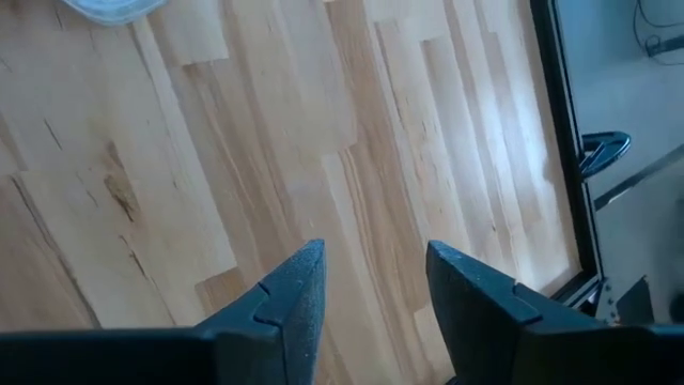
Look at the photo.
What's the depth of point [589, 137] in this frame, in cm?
47.5cm
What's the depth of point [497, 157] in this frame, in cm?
38.5cm
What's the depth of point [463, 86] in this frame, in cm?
35.8cm
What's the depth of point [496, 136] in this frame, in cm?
38.3cm
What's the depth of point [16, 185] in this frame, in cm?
19.3cm
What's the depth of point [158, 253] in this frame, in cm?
22.7cm
